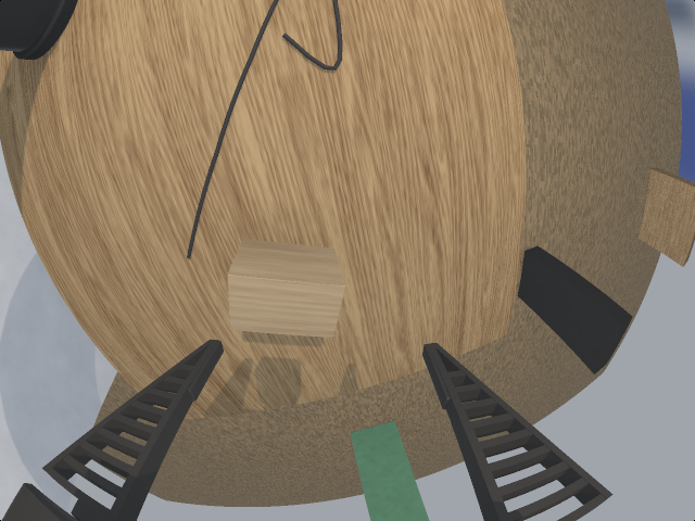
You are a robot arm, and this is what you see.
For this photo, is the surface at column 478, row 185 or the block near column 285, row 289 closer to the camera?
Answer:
The block near column 285, row 289
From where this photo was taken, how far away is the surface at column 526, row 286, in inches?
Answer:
About 52.4 inches
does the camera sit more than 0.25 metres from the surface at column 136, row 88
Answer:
Nope
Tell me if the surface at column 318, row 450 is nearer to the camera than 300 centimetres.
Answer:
Yep
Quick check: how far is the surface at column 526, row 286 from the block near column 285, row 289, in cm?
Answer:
About 159.6 centimetres
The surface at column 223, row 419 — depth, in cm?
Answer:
About 153.1 centimetres
